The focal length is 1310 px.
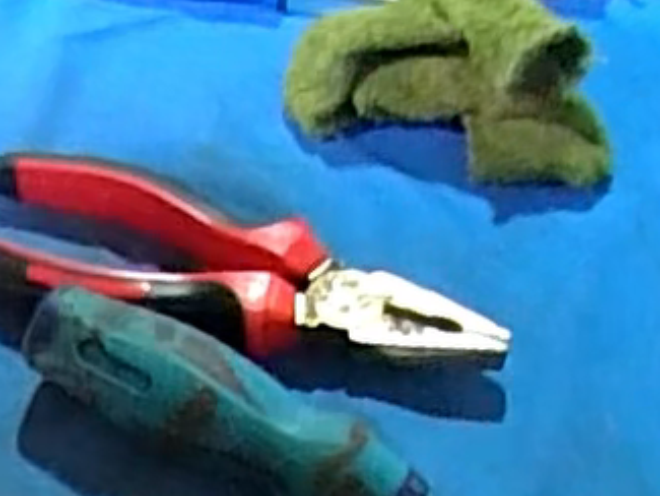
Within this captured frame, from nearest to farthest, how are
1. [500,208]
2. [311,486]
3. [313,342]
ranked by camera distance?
[311,486]
[313,342]
[500,208]

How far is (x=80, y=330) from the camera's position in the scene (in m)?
0.329

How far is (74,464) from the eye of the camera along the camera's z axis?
332mm

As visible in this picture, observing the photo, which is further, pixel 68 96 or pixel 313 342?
pixel 68 96

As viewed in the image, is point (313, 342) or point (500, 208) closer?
point (313, 342)

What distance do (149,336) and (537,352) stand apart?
0.368 feet

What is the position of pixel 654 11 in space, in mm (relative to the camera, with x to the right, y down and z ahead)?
(123, -89, 502)

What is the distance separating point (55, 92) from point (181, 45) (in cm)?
5.0

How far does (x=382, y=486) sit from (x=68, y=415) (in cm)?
8.7

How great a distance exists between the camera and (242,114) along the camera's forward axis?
434 mm

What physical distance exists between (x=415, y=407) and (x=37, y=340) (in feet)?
0.336

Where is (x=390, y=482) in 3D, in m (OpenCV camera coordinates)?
(0.015, 0.057, 0.314)

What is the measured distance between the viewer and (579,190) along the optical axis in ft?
1.377

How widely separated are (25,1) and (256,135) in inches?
4.21

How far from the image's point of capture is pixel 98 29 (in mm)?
461

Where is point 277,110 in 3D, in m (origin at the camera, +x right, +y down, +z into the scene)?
(-0.018, -0.045, 0.437)

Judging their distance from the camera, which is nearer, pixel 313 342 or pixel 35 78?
pixel 313 342

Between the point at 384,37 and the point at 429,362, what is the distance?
11.6cm

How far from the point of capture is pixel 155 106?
1.421 feet

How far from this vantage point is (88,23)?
1.514 feet

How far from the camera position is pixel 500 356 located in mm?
359

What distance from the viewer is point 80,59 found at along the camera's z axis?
0.448 metres

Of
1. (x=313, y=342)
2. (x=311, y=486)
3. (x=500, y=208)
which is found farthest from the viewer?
(x=500, y=208)
